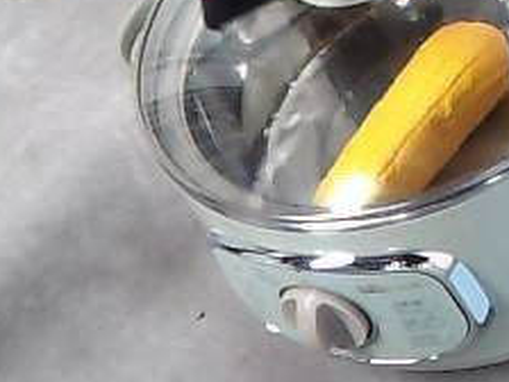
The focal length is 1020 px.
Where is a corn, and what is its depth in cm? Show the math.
Position in the image: (451, 82)
Endpoints: (383, 96), (454, 153)
Size in the image = sqrt((454 - 383)^2 + (153 - 96)^2) = 91 px
True size: about 4.3 cm
Distance = focal length * true size / size in the image = 1020 * 4.3 / 91 = 48.2 cm
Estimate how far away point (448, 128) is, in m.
0.469
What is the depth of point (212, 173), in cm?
43.7
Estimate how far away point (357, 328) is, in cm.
41.1
